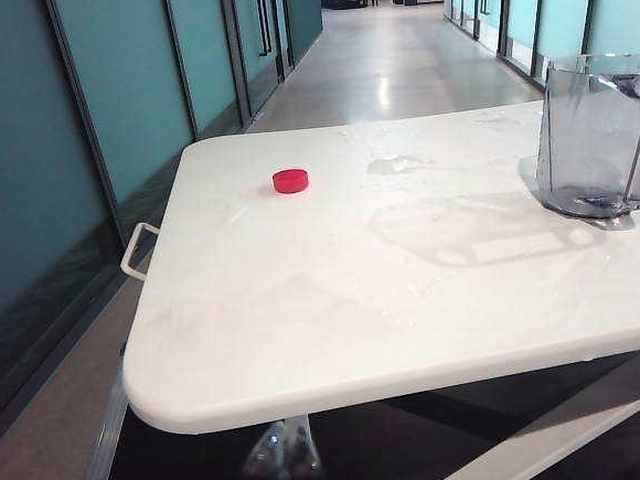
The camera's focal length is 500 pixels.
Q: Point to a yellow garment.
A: not in this picture
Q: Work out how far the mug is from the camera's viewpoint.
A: around 12.3 inches
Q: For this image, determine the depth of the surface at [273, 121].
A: around 145.9 inches
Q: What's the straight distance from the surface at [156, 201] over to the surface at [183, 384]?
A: around 85.0 inches
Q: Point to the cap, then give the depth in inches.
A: [290, 179], 18.0 inches
